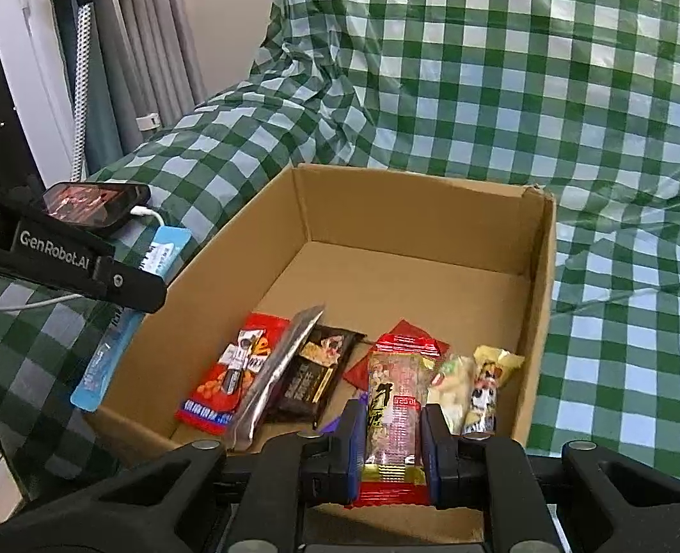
1. How far does the point at x=634, y=29 lie from the point of view of this shot in cm? Roughly is fine. Leave out the unit.
48
2. How far off is the point at x=145, y=29 from whoever took this picture in cm? Roughly is fine. Leave out the unit.
87
3. Taking the point at x=286, y=37 as the closer one, how much farther is the point at x=260, y=13 in cm? Roughly is fine. Leave out the unit.
20
4. Of the point at x=310, y=4 and the point at x=173, y=402, which one is farther from the camera?
point at x=310, y=4
5. What's the z-distance of the point at x=260, y=151 from the camera in cm? Roughly is fine. Leave out the unit.
58
6. Kindly provide the distance between the point at x=145, y=29 and the point at x=286, y=37. In cm, please. Roughly is fine. Leave out the unit.
39
